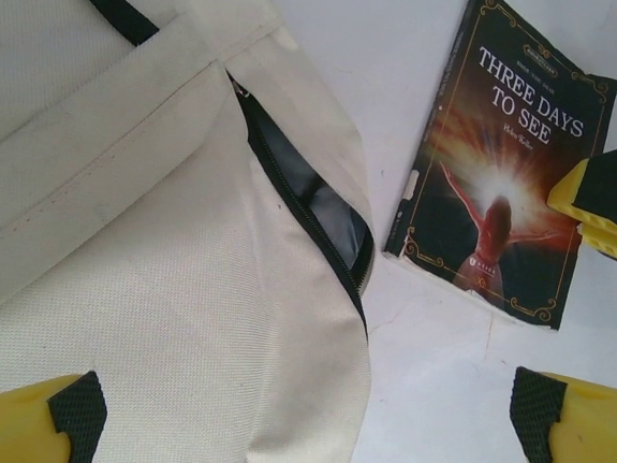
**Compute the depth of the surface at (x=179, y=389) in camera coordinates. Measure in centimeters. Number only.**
15.3

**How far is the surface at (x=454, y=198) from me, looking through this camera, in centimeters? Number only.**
28.0

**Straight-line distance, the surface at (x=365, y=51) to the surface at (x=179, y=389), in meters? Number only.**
0.219

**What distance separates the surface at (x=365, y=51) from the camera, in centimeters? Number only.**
26.3

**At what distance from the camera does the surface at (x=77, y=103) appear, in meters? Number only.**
0.132

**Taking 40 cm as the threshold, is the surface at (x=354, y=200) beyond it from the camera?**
No

